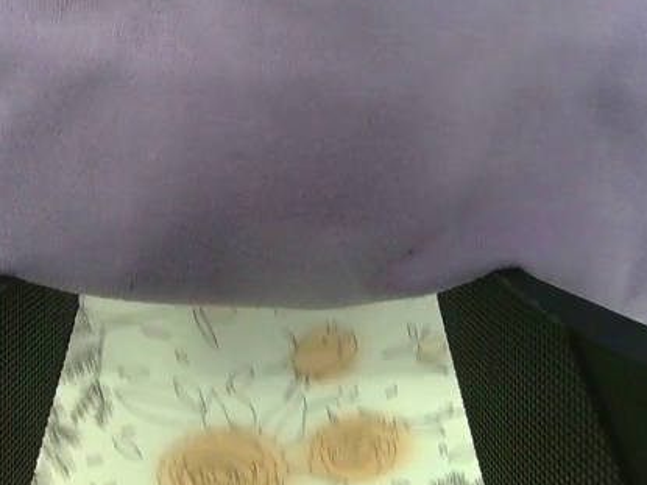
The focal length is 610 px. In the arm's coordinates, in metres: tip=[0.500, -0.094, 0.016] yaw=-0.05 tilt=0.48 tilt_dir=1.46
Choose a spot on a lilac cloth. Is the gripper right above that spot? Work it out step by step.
Lilac cloth: pixel (222, 44)
Going straight down, the gripper lands at: (256, 246)
Gap right in the image ~ -0.007 m
Gap up in the image ~ 0.052 m
Image right, in the arm's axes = (cos(yaw), sin(yaw)) = (cos(-0.05), sin(-0.05)) = (0.999, -0.050)
Image up, in the arm's axes = (-sin(yaw), cos(yaw)) = (0.050, 0.999)
Move = gap right * image right + gap up * image up = -0.007 * (0.999, -0.050) + 0.052 * (0.050, 0.999) = (-0.004, 0.052) m
Target = tip + move = (0.500, -0.094) + (-0.004, 0.052) = (0.496, -0.042) m
Length of the move = sqrt((-0.004)**2 + 0.052**2) = 0.052 m
Lined up (within 0.02 m)? 0.052 >= 0.02, so no
